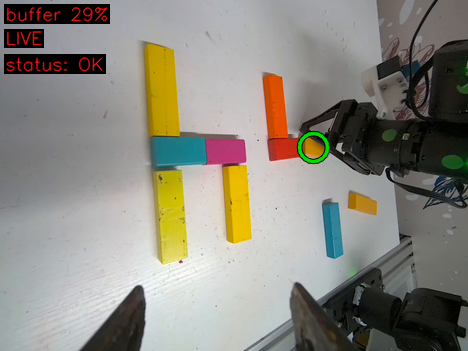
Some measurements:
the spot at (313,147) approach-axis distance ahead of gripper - 26.5 cm.
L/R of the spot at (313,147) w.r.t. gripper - Right.
